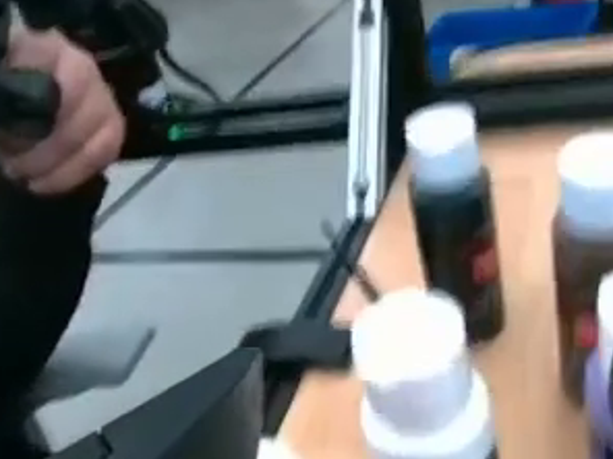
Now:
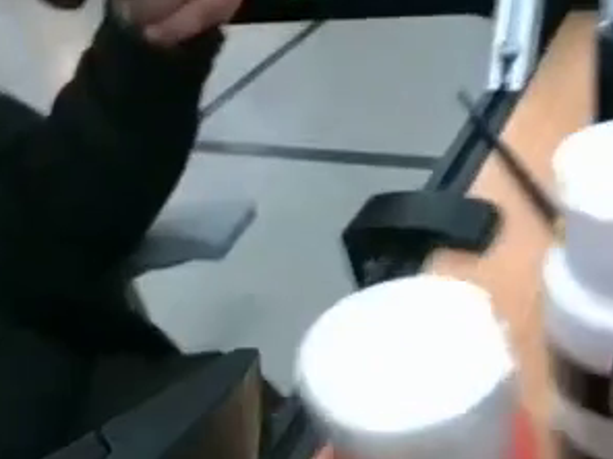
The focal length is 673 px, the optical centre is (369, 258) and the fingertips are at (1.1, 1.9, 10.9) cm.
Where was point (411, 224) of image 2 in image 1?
[283, 355]
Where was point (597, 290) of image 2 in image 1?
[391, 429]
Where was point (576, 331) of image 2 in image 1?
out of view
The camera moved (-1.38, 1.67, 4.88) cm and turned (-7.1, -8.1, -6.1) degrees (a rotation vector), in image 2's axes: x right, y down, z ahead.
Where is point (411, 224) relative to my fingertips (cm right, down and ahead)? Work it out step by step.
In image 1: (283, 355)
Lens distortion: small
Corrected for the turn = (283, 355) rotated by (7.1, 8.1, 6.1) degrees = (374, 266)
Parallax in y = 266 − 224 = 42 px
Pixels from centre = 266 − 258 = 8 px
Depth = (focal length × move down − pixels from centre × move ahead) ÷ parallax = (673 × 1.67 − 8 × 4.88) ÷ 42 = (1123.91 − 39.04) ÷ 42 = 1084.87 ÷ 42 = 25.8 cm
Right of the camera = (x − centre x) × depth ÷ focal length = (411 − 369) × 25.8 ÷ 673 = 1.6 cm
Down from the camera = (y − centre y) × depth ÷ focal length = (224 − 258) × 25.8 ÷ 673 = -1.3 cm
Offset = (right, down, depth) − fingertips = (1.6, -1.3, 25.8) − (1.1, 1.9, 10.9) = (0.5, -3.2, 14.9) cm
If I closed now, would that point be between the fingertips? no
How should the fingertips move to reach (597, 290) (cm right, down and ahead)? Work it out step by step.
In image 1: (391, 429)
Lens distortion: small
Corrected for the turn = (391, 429) rotated by (7.1, 8.1, 6.1) degrees = (472, 351)
Parallax in x = 472 − 597 = -125 px
Pixels from centre = 472 − 369 = 103 px
Depth = (focal length × move right − pixels from centre × move ahead) ÷ parallax = (673 × (-1.38) − 103 × 4.88) ÷ (-125) = (-928.74 − 502.64) ÷ (-125) = -1431.38 ÷ (-125) = 11.5 cm
Right of the camera = (x − centre x) × depth ÷ focal length = (597 − 369) × 11.5 ÷ 673 = 3.9 cm
Down from the camera = (y − centre y) × depth ÷ focal length = (290 − 258) × 11.5 ÷ 673 = 0.5 cm
Offset = (right, down, depth) − fingertips = (3.9, 0.5, 11.5) − (1.1, 1.9, 10.9) = (2.8, -1.4, 0.6) cm
If I closed now, would that point be between the fingertips? maybe
